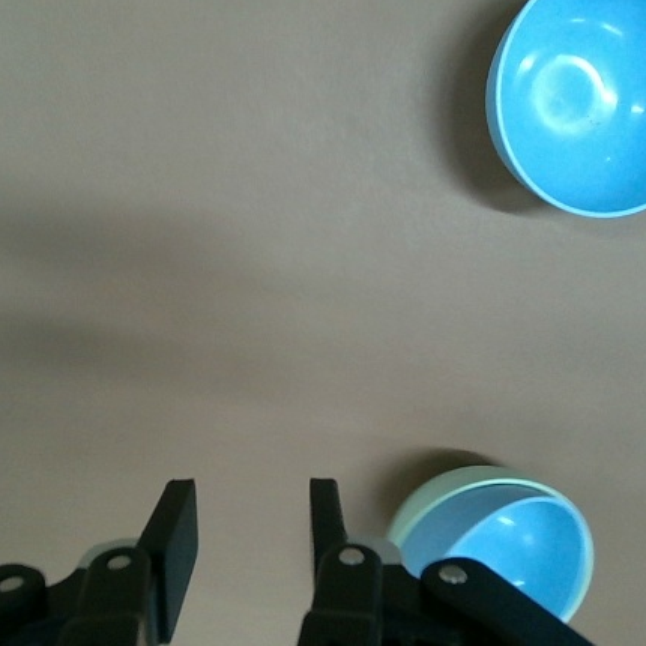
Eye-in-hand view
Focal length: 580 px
With respect to the fingers, the blue bowl at x=613, y=71 is located on the right.
The forward distance from the fingertips along the gripper's pointing direction to the blue bowl at x=613, y=71 is one hundred ninety-one millimetres.
